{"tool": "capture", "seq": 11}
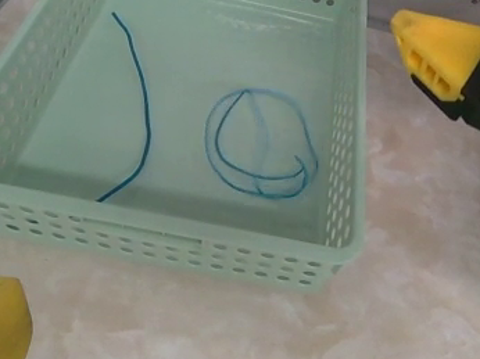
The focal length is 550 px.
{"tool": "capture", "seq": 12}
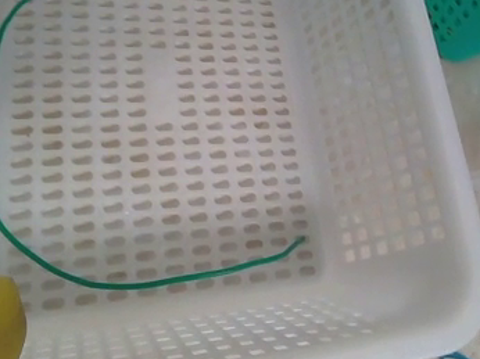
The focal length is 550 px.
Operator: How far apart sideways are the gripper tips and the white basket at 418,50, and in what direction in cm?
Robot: right by 6.7cm
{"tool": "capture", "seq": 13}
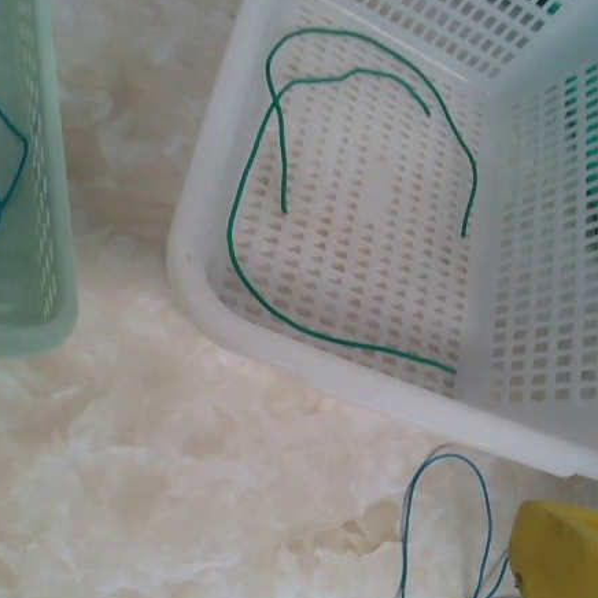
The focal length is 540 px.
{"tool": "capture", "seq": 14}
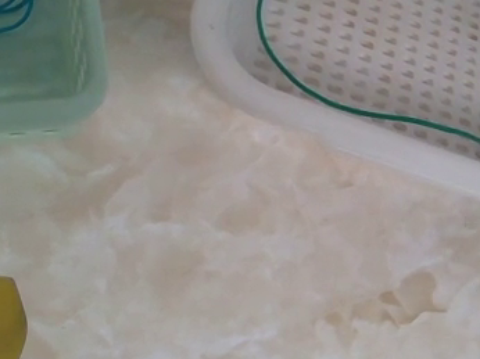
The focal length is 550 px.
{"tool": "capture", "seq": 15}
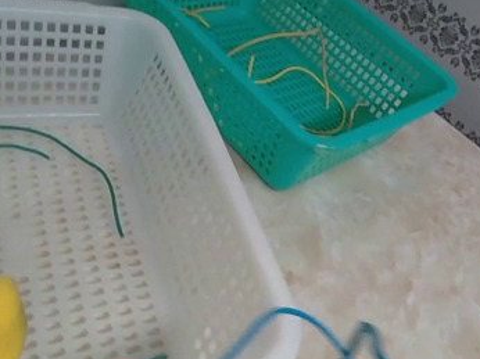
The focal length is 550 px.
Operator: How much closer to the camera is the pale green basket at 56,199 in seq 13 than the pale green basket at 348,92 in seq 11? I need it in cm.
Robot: 22.8cm
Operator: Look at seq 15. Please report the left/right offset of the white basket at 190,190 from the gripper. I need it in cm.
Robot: left by 7.7cm
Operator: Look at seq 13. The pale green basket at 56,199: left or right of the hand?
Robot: left
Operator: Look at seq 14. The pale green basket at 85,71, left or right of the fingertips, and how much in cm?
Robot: left by 8.6cm
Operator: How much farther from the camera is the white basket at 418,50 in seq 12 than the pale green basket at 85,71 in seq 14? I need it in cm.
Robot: 7.3cm
